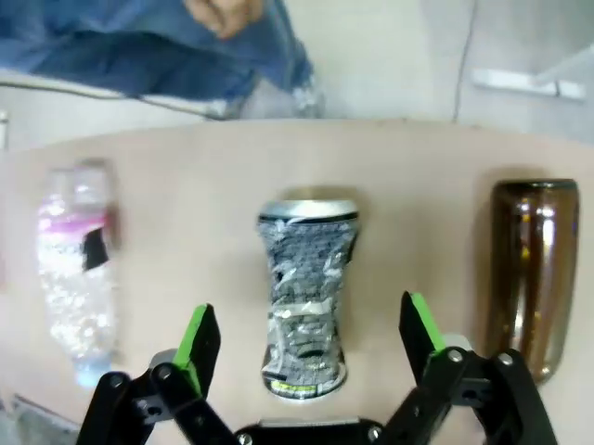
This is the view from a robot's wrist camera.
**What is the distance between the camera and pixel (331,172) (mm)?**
Around 187 millimeters.

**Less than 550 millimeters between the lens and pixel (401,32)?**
nope

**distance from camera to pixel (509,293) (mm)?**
The camera is 148 millimeters from pixel (509,293).

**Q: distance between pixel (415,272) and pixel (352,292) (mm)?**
About 39 millimeters.

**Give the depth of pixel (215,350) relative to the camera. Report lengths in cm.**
It's 12.5 centimeters away.

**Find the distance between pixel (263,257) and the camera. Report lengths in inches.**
7.9 inches.

